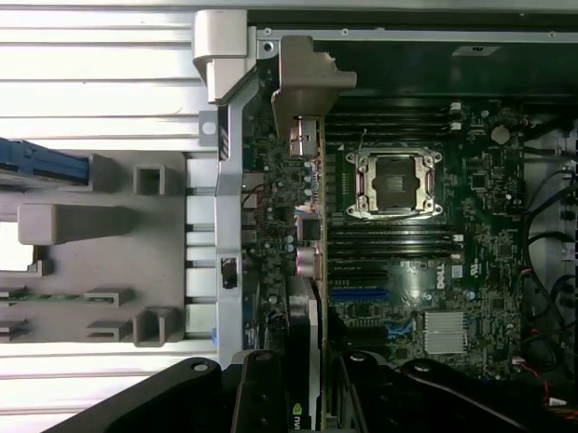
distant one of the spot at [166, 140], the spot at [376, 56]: The spot at [166, 140]
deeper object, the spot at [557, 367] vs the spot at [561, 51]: The spot at [557, 367]
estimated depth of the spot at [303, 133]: 14 cm
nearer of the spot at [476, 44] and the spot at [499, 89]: The spot at [476, 44]
